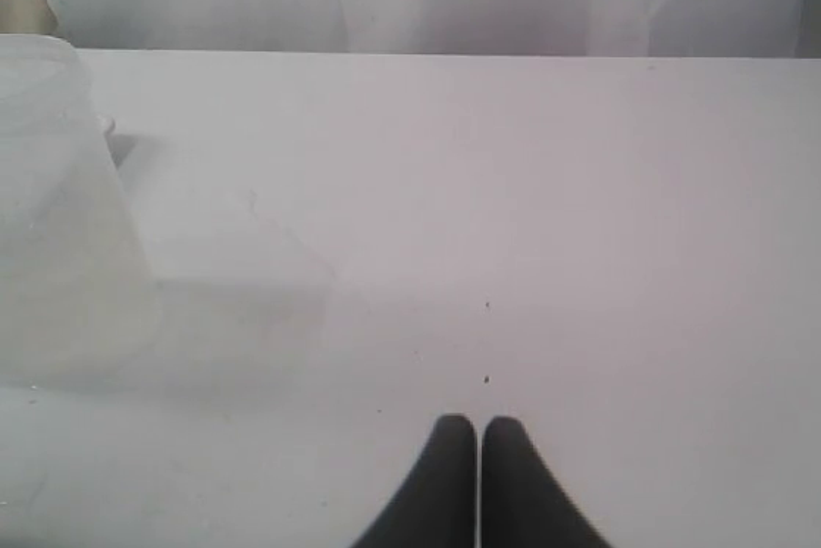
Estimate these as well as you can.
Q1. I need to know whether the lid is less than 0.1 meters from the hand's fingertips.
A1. No

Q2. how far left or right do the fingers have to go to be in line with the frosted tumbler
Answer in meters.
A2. 0.171 to the left

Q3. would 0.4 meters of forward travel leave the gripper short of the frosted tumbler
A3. No

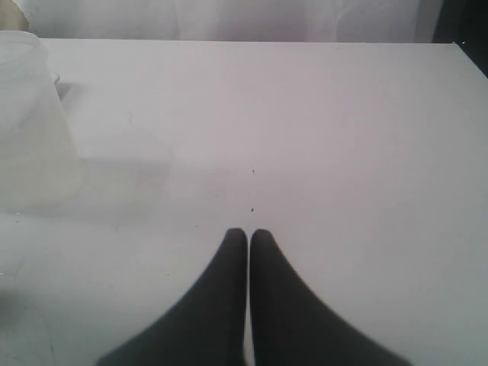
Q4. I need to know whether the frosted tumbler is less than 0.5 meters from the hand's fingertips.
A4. Yes

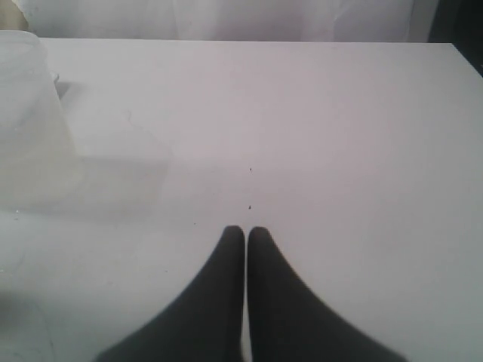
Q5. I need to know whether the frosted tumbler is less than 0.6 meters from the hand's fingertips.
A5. Yes

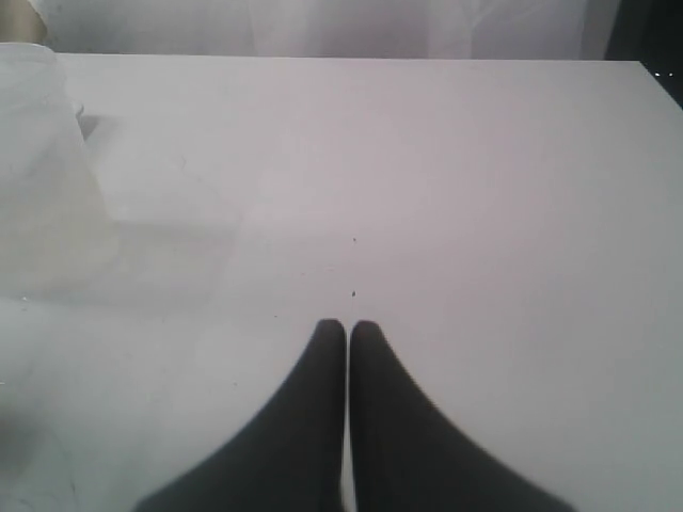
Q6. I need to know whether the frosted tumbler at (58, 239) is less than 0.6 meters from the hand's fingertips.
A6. Yes

